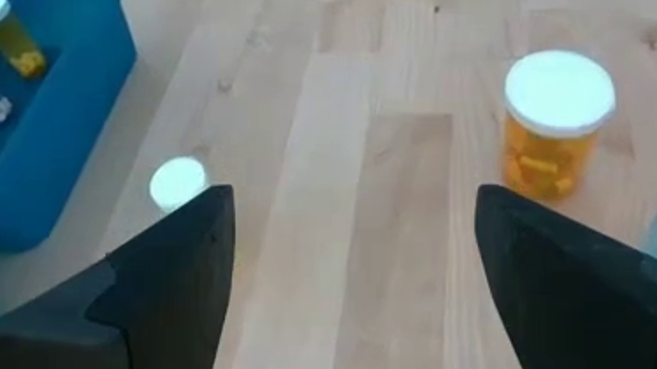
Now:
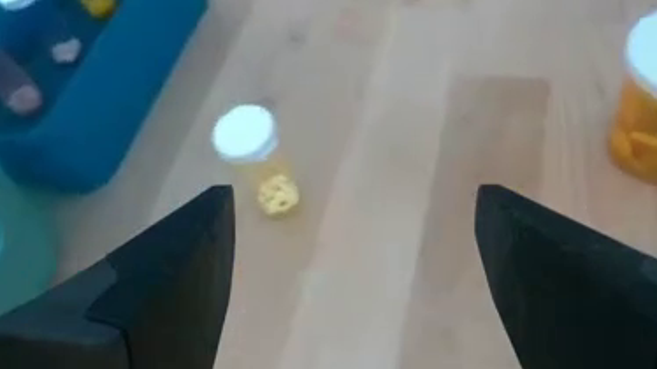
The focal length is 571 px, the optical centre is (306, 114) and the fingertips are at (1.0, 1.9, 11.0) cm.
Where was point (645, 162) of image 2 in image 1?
[532, 183]
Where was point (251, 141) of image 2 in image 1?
[187, 189]
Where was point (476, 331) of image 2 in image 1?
[404, 346]
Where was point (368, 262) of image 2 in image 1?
[302, 293]
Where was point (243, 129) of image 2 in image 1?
[178, 178]
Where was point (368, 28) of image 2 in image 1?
[288, 76]
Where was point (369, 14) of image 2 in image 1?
[289, 63]
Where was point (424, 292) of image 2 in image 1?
[355, 314]
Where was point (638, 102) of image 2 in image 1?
[522, 132]
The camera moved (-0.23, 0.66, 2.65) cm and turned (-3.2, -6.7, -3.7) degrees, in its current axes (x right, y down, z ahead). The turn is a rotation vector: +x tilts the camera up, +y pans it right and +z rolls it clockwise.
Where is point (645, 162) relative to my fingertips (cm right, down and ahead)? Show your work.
Same point in image 1: (532, 183)
Lens distortion: small
Without the rotation = (532, 183) rotated by (3.2, 6.7, 3.7) degrees = (607, 171)
Parallax in x = 607 − 645 = -38 px
Pixels from centre = 607 − 306 = 301 px
Depth = (focal length × move right − pixels from centre × move ahead) / parallax = (571 × (-0.23) − 301 × 2.65) / (-38) = (-131.33 − 797.65) / (-38) = -928.98 / (-38) = 24.4 cm
Right of the camera = (x − centre x) × depth / focal length = (645 − 306) × 24.4 / 571 = 14.5 cm
Down from the camera = (y − centre y) × depth / focal length = (162 − 114) × 24.4 / 571 = 2.1 cm
Offset = (right, down, depth) − fingertips = (14.5, 2.1, 24.4) − (1.0, 1.9, 11.0) = (13.5, 0.2, 13.4) cm
If I closed now, would that point be between the fingertips? no
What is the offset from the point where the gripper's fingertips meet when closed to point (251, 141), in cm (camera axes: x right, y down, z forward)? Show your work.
Same point in image 1: (187, 189)
Lens distortion: small
Without the rotation = (187, 189) rotated by (3.2, 6.7, 3.7) degrees = (252, 150)
Parallax in y = 150 − 141 = 9 px, too small to triangulate
Depth by eye ≈ 23.4 cm
Right of the camera = (x − centre x) × depth / focal length = (251 − 306) × 23.4 / 571 = -2.3 cm
Down from the camera = (y − centre y) × depth / focal length = (141 − 114) × 23.4 / 571 = 1.1 cm
Offset = (right, down, depth) − fingertips = (-2.3, 1.1, 23.4) − (1.0, 1.9, 11.0) = (-3.3, -0.8, 12.4) cm
If I closed now, would that point be between the fingertips? no
